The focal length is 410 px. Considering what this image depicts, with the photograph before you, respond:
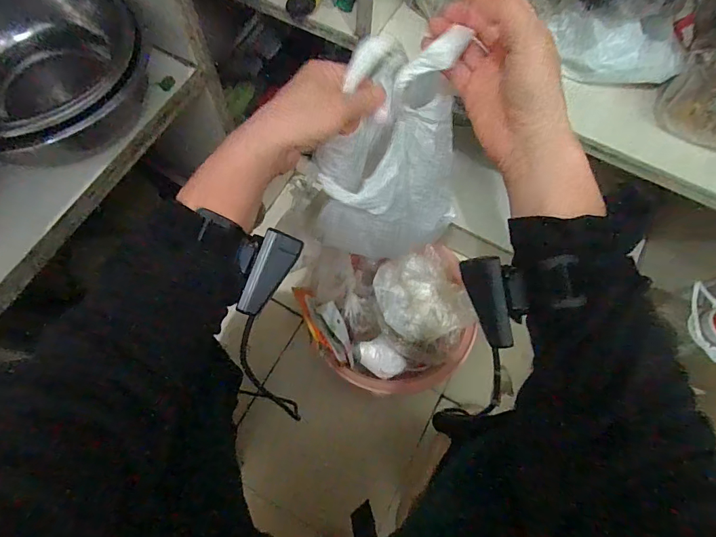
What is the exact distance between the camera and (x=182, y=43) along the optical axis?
484mm

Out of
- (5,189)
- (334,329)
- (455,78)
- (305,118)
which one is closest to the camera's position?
(305,118)

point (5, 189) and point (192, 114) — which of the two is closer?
point (5, 189)

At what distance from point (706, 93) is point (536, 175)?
0.351 m

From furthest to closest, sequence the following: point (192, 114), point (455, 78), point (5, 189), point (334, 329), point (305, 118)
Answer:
point (334, 329), point (192, 114), point (5, 189), point (455, 78), point (305, 118)

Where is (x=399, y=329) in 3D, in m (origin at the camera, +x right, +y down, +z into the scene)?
(0.072, 0.106, 0.720)

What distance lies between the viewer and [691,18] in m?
0.481

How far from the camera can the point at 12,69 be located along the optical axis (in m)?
0.459

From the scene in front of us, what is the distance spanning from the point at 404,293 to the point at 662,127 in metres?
0.432

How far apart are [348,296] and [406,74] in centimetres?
43.9

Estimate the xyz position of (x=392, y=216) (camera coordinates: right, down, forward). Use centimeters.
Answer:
(3.9, -5.8, 46.5)

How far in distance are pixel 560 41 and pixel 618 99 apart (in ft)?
0.354

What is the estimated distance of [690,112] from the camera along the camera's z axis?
1.595ft

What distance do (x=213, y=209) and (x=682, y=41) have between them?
1.878 ft

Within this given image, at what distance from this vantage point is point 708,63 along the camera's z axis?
46.2cm

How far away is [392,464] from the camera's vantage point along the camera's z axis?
2.416 ft

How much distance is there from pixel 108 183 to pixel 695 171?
2.285 feet

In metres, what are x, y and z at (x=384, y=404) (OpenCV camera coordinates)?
(0.051, 0.257, 0.779)

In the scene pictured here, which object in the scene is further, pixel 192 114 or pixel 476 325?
pixel 476 325

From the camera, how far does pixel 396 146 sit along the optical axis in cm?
39.4

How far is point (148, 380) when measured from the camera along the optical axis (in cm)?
57.8

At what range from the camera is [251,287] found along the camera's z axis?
318mm
